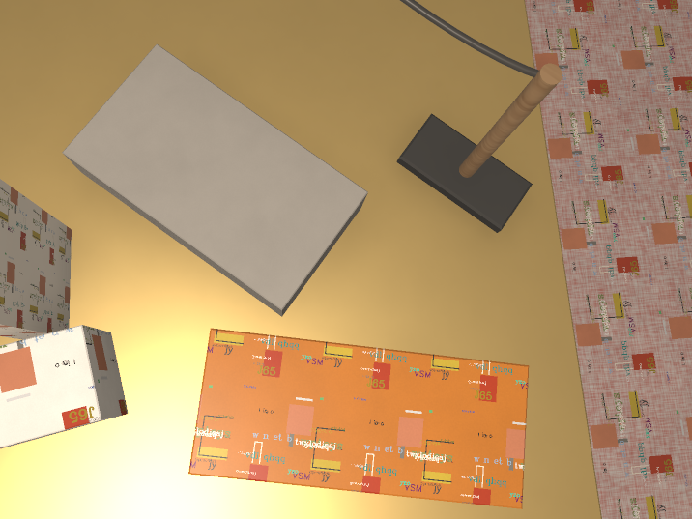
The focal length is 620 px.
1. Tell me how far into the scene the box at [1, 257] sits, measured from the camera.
37.4 cm
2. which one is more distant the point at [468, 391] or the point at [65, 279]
The point at [65, 279]
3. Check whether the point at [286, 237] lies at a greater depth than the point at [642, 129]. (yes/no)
No
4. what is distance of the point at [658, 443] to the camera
114.3 cm
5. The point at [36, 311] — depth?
42.5 cm
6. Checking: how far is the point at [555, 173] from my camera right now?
122.4 cm
